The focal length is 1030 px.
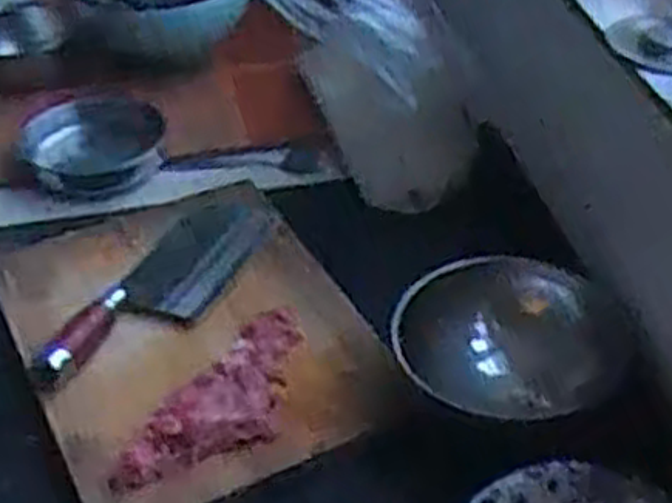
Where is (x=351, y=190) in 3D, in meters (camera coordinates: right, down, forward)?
(0.016, -0.062, 1.051)

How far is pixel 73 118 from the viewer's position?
1086 millimetres

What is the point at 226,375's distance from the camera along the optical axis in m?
0.81

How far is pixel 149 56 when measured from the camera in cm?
117.5

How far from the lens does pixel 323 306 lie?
849mm

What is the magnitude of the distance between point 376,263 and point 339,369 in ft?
0.93

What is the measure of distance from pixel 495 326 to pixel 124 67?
1.883 feet

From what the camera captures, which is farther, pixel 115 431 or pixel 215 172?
pixel 215 172

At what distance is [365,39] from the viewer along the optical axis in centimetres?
99.7

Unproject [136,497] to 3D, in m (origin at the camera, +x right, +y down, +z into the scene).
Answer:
(-0.140, 0.173, 0.729)

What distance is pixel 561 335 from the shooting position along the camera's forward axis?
31.14 inches

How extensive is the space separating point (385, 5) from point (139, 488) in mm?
477

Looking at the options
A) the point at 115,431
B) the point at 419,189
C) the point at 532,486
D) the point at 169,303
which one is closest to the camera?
the point at 532,486

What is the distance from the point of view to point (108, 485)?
2.472 ft

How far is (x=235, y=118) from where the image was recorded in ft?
3.93

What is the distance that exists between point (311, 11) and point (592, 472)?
1.722ft

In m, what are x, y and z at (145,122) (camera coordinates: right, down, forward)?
(-0.202, -0.138, 1.111)

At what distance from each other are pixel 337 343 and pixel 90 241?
0.992ft

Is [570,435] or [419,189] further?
[419,189]

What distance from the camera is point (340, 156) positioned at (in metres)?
1.05

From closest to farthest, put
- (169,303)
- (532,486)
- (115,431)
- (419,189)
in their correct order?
(532,486) → (115,431) → (169,303) → (419,189)

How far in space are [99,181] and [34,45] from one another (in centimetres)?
26.6

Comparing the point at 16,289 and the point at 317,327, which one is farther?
the point at 16,289
